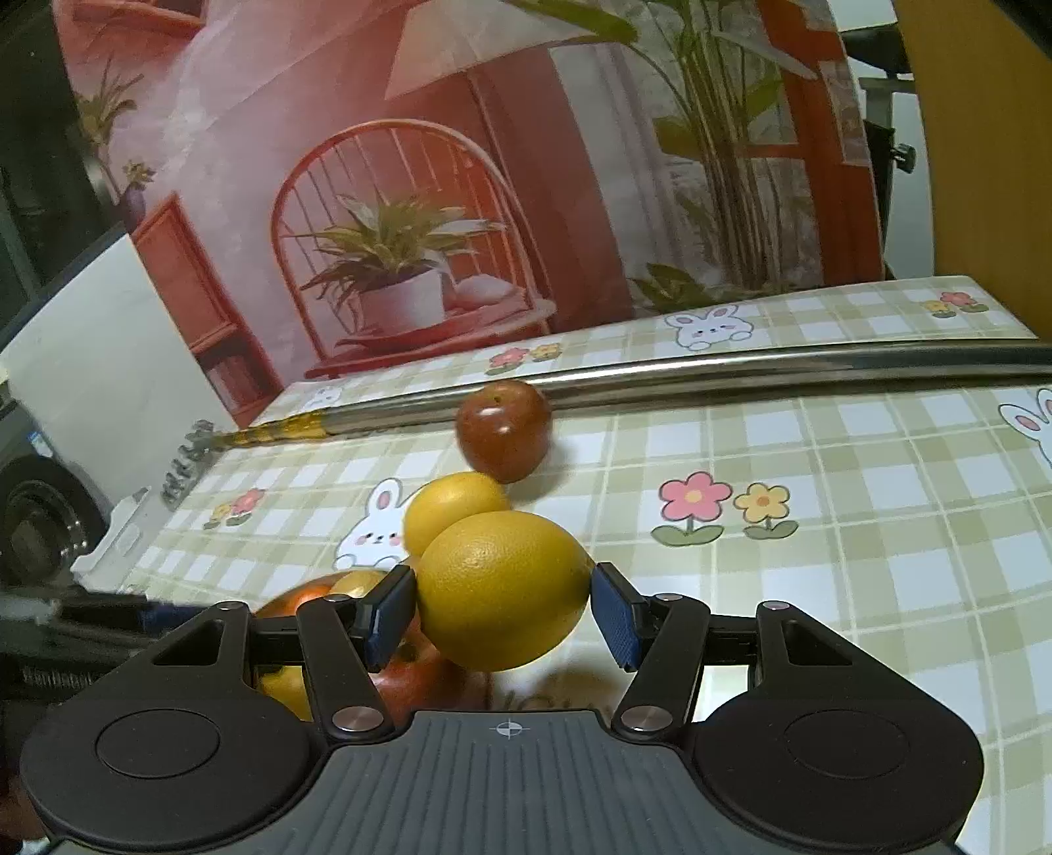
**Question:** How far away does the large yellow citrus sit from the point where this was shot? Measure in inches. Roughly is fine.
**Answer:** 5 inches

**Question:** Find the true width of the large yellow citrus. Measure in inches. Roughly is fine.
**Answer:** 2 inches

